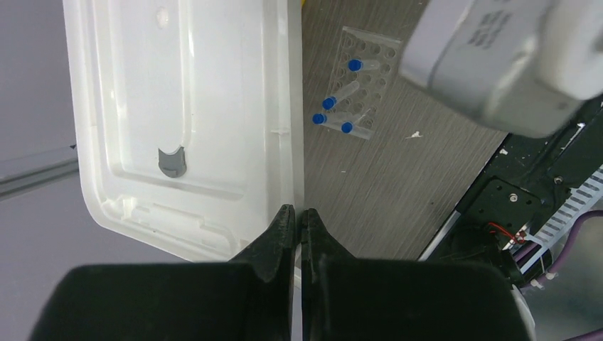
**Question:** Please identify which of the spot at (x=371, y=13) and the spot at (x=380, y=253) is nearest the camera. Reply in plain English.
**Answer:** Between the spot at (x=380, y=253) and the spot at (x=371, y=13), the nearer to the camera turns out to be the spot at (x=371, y=13).

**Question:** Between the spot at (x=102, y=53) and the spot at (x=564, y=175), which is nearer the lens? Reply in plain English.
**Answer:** From the camera's viewpoint, the closer of the spot at (x=564, y=175) and the spot at (x=102, y=53) is the spot at (x=102, y=53).

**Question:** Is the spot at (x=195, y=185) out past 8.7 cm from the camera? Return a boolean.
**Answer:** true

